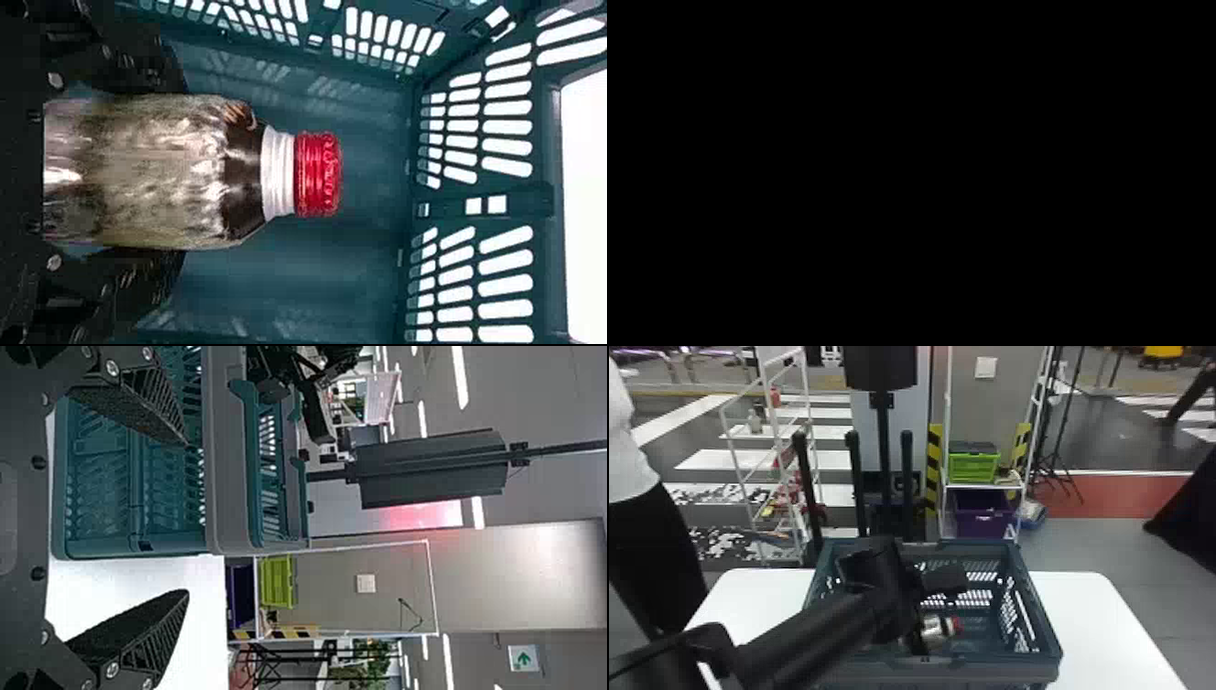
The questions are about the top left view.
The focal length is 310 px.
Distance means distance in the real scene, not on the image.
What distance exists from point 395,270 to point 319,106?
0.181 metres

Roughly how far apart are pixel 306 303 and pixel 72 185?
0.221 metres

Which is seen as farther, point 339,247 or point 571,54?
point 339,247

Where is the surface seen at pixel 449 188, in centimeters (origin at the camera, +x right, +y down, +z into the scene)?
(12.2, 1.5, 25.7)

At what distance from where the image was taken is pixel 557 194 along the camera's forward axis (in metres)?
0.169

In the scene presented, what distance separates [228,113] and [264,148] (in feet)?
0.069

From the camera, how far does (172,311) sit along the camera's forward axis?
0.263 m

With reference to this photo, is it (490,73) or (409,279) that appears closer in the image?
(490,73)

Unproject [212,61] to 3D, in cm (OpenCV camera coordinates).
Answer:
(-8.9, -10.6, 30.3)

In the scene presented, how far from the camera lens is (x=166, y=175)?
0.122 metres

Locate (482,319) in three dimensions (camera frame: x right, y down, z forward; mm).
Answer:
(118, 98, 203)

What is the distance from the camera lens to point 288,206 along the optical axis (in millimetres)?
136

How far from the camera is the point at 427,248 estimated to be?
0.273m

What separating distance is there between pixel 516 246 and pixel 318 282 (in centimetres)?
16.6

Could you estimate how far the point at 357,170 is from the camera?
316mm

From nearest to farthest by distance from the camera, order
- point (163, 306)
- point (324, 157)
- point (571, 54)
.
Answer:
point (324, 157) → point (571, 54) → point (163, 306)

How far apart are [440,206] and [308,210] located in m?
0.171

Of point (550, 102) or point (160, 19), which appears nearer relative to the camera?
point (550, 102)

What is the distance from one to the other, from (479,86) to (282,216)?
0.655 ft

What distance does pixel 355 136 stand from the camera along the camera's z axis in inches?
12.65

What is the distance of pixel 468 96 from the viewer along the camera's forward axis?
0.828 ft

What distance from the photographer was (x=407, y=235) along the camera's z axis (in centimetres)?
30.6

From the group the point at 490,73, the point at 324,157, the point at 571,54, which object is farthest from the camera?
the point at 490,73
